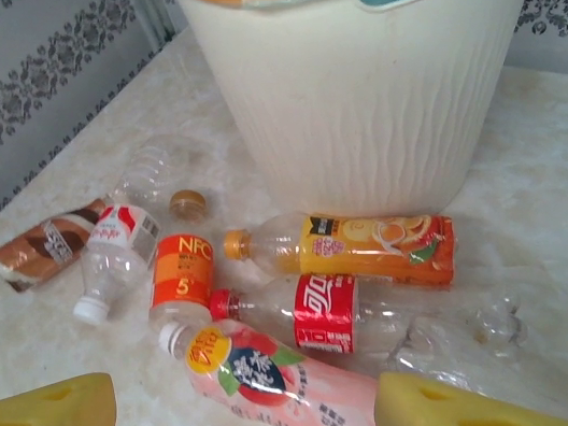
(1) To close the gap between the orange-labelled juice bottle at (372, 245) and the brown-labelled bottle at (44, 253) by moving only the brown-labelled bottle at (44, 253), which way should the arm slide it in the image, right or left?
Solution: right
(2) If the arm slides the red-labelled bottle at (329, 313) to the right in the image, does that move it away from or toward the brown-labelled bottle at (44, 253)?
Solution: away from
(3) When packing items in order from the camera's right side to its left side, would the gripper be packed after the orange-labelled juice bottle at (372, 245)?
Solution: yes
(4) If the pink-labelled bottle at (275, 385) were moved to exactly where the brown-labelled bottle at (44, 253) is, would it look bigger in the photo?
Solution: no
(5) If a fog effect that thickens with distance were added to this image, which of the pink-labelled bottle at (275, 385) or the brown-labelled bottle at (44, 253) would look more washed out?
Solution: the brown-labelled bottle
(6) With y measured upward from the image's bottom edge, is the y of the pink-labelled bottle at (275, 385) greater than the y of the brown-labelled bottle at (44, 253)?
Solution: no
